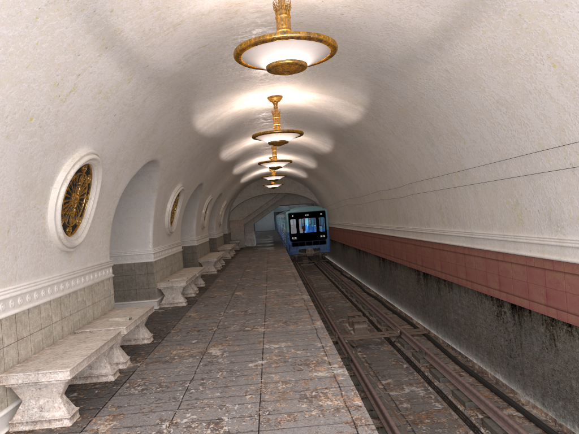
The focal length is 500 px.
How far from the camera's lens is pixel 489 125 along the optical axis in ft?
20.1

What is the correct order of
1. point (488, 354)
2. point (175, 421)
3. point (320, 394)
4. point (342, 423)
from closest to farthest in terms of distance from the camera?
point (342, 423) < point (175, 421) < point (320, 394) < point (488, 354)

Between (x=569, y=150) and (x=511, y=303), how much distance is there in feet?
9.09

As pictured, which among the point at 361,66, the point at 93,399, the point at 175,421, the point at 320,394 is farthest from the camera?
the point at 361,66

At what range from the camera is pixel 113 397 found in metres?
5.04

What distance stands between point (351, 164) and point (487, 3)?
1001cm

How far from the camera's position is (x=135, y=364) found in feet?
20.4

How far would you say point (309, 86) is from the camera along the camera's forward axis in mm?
8898

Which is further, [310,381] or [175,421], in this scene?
[310,381]

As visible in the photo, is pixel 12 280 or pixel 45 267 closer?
pixel 12 280

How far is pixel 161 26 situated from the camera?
5077 mm

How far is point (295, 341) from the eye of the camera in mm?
6725

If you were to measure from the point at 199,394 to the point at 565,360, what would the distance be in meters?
4.12

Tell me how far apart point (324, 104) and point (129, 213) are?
4.52 metres

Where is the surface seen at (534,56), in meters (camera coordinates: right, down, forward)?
(2.23, -1.47, 4.58)

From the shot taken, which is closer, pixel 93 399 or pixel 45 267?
pixel 93 399

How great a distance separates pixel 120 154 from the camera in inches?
274

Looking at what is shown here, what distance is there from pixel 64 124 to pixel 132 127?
1.80 metres

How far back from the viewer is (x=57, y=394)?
14.5 feet

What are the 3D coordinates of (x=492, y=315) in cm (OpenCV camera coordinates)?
(307, 150, 760)

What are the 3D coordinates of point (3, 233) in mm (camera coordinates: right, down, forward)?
(-2562, 149, 4486)

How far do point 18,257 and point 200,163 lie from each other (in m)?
8.04

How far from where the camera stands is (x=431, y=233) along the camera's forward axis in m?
9.78
